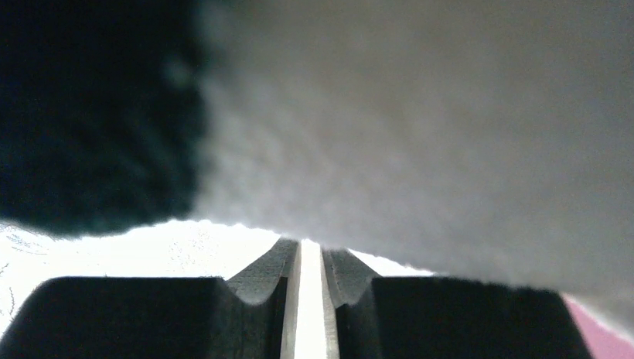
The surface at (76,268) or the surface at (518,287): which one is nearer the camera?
The surface at (518,287).

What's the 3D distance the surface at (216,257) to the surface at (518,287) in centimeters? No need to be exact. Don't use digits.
Twenty centimetres.

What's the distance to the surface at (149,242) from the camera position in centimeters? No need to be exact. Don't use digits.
Twenty centimetres.

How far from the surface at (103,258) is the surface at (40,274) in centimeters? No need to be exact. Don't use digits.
Four centimetres.

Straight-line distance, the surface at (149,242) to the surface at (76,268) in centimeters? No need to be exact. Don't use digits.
Five centimetres.

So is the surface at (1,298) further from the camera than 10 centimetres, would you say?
Yes.

